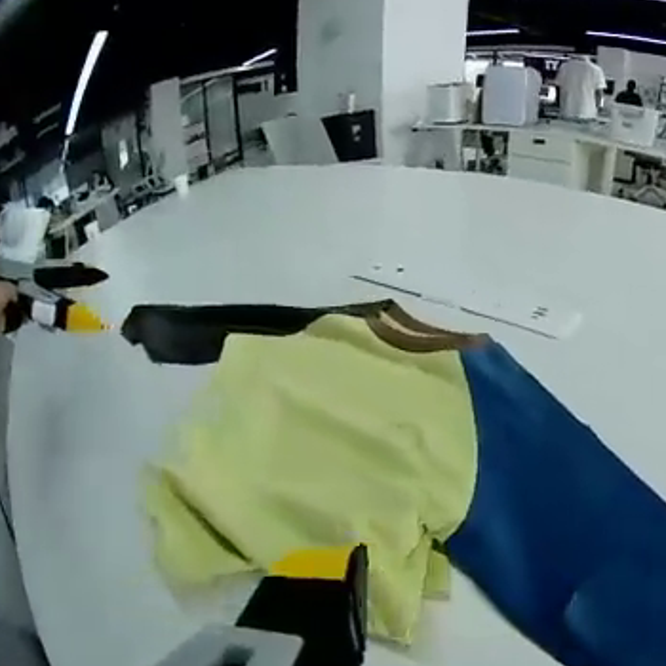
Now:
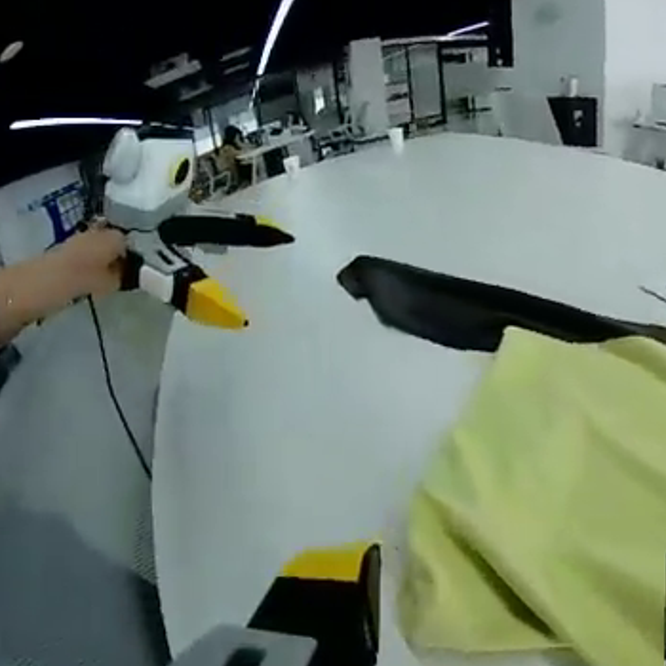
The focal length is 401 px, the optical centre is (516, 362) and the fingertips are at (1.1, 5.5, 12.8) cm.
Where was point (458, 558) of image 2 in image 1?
[184, 512]
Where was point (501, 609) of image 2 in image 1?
[215, 545]
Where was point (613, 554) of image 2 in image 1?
[299, 491]
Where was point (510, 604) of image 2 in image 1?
[220, 541]
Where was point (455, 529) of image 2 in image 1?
[179, 492]
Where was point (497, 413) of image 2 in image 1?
[213, 404]
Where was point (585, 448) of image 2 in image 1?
[279, 415]
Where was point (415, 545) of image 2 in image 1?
[150, 506]
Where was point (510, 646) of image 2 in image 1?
[222, 571]
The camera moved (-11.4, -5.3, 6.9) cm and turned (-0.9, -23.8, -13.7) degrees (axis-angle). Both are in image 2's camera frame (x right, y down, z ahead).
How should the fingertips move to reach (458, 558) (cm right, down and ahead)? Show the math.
In image 1: (184, 512)
Lens distortion: large, but it mostly cancels out here
Corrected for the turn = (184, 512) rotated by (0.9, 23.8, 13.7) degrees = (384, 426)
Shift in y = 426 − 558 = -132 px
Pixels from centre = 426 − 362 = 64 px
Depth = (focal length × move down − pixels from centre × move ahead) / shift = (401 × (-5.3) − 64 × 6.9) / (-132) = (-2125.3 − 441.6) / (-132) = -2566.9 / (-132) = 19.4 cm
Right of the camera ≈ -3.1 cm
Down from the camera ≈ 10.4 cm
From the fingertips = (right, down, depth) − fingertips = (-3.1, 10.4, 19.4) − (1.1, 5.5, 12.8) = (-4.2, 4.9, 6.6) cm
Between the fingers? no
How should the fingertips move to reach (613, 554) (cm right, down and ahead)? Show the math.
In image 1: (299, 491)
Lens distortion: too large to triangulate
Depth ≈ 20.7 cm
Right of the camera ≈ 5.6 cm
Down from the camera ≈ 11.0 cm
From the fingertips = (right, down, depth) − fingertips = (5.6, 11.0, 20.7) − (1.1, 5.5, 12.8) = (4.5, 5.5, 7.9) cm
Between the fingers? no
